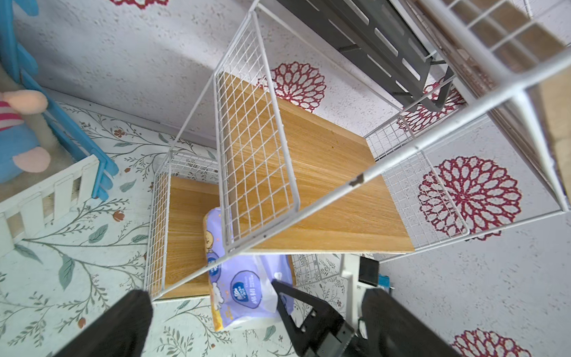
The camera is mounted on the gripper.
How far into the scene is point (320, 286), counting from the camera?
Its depth is about 22.0 inches.
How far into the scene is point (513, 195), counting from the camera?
Its depth is about 24.0 inches.
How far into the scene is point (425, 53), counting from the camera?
Its depth is about 17.0 inches.
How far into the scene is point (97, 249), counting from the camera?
Its depth is about 11.8 inches.
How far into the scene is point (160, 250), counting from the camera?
Its depth is about 11.9 inches.
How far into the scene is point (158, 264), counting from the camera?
Its depth is about 11.8 inches.
